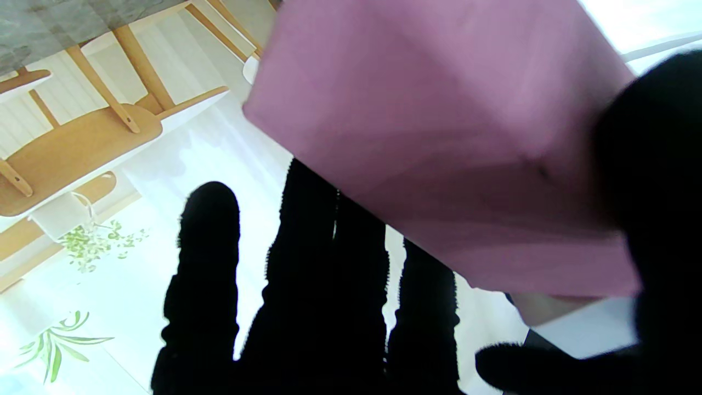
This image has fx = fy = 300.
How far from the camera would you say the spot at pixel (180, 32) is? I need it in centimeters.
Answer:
About 37.2 centimeters.
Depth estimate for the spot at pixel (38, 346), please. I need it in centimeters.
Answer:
About 29.8 centimeters.
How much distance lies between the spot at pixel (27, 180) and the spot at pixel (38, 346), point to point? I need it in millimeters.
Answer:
About 170 millimeters.
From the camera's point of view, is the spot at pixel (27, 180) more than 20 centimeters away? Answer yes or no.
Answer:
Yes.
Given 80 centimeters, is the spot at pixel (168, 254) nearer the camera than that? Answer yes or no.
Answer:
Yes.
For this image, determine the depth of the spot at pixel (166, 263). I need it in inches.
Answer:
About 13.5 inches.
